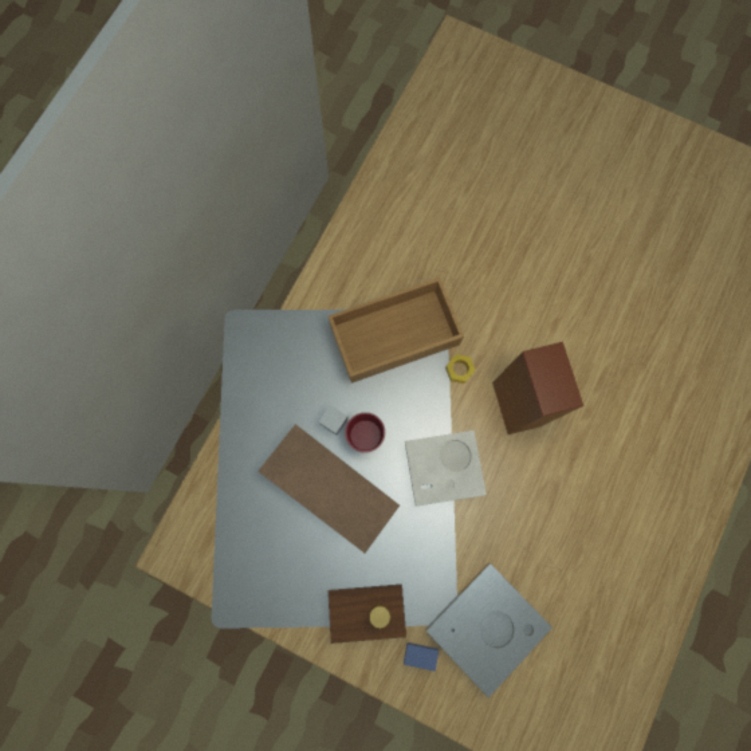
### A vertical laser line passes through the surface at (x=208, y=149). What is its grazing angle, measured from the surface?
0 degrees.

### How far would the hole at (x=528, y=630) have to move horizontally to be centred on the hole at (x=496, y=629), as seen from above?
0.044 meters.

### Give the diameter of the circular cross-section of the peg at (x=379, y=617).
0.028 meters.

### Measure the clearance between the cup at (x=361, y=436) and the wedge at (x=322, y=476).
0.024 meters.

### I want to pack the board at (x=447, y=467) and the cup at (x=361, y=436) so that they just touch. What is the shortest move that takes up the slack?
0.033 meters.

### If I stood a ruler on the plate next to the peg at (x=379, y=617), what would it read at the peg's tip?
0.025 meters.

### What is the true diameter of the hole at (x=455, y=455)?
0.047 meters.

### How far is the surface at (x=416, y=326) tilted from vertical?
90 degrees.

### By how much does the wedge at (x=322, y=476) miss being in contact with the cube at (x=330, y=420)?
0.023 meters.

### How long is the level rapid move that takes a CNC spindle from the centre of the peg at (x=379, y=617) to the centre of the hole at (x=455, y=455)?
0.248 meters.

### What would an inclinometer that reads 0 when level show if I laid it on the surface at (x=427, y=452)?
0 degrees.

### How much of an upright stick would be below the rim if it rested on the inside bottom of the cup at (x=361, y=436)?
0.039 meters.

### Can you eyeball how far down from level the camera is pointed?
78 degrees.

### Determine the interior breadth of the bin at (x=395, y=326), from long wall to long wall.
0.089 meters.

